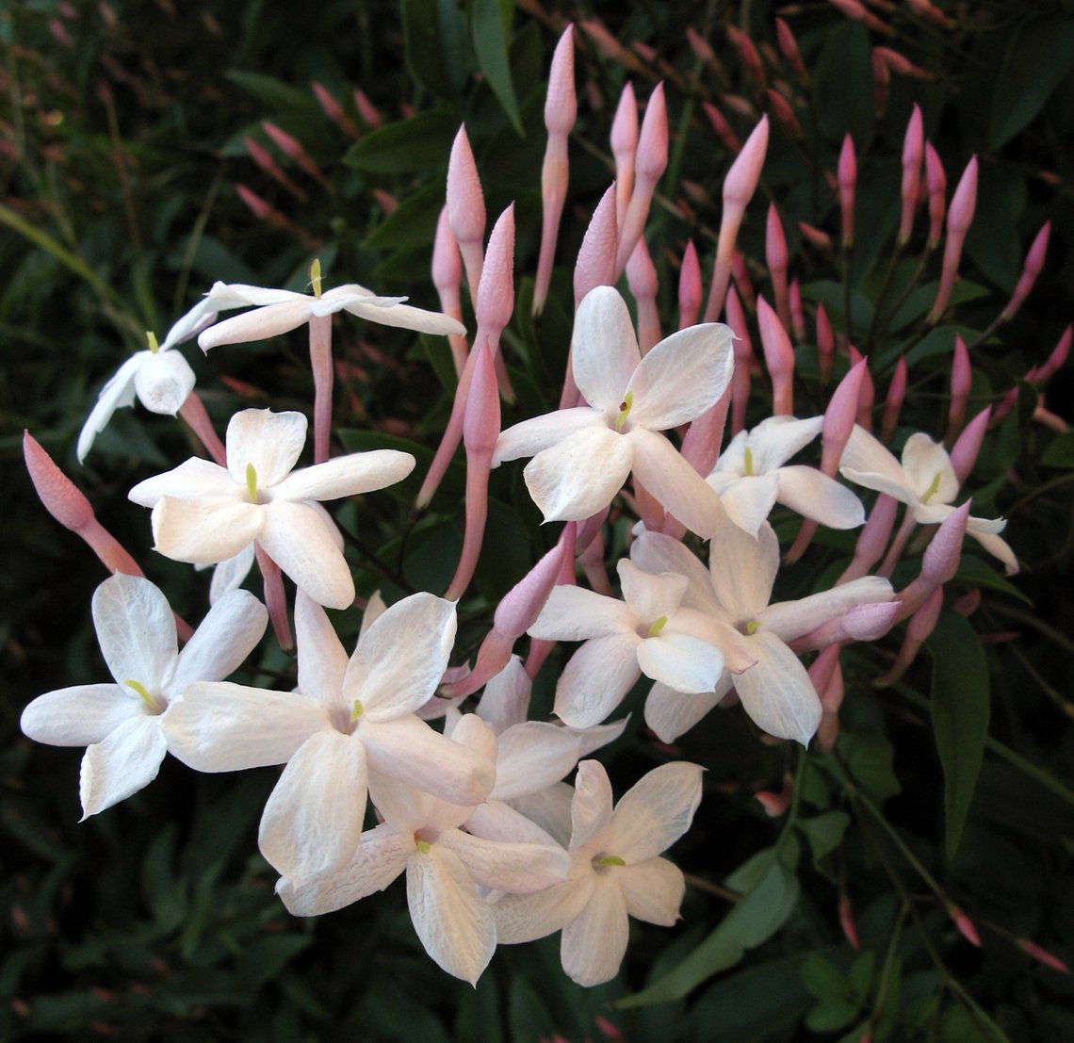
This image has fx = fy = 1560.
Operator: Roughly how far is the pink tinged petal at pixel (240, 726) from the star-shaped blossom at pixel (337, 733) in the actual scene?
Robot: Approximately 0.7 cm.
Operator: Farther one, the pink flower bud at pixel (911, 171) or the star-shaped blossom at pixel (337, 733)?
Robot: My answer is the pink flower bud.
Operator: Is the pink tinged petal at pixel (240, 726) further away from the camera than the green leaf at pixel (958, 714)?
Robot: nope
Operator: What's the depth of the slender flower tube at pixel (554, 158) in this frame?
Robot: About 14.2 cm from the camera.
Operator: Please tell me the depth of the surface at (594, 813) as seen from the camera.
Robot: 11.6 cm from the camera.
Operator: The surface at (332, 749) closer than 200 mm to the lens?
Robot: yep
